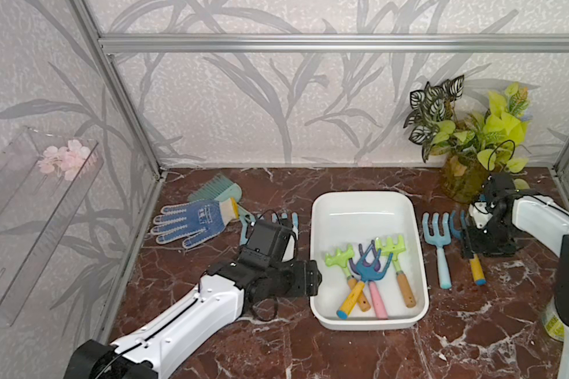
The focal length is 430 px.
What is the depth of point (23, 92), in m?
0.766
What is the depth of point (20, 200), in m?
0.759
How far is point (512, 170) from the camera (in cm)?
95.0
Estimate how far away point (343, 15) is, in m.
0.937
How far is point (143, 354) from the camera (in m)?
0.456
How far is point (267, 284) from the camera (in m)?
0.668
